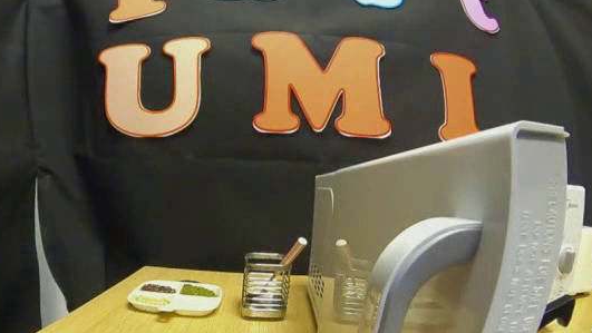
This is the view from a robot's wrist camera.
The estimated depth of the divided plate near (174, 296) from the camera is 569 mm.
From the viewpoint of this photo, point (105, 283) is 938 mm away.
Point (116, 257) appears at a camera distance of 936 mm.
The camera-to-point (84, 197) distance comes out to 905 mm.
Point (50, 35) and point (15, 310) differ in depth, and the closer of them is point (15, 310).
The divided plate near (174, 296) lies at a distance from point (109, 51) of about 791 mm.
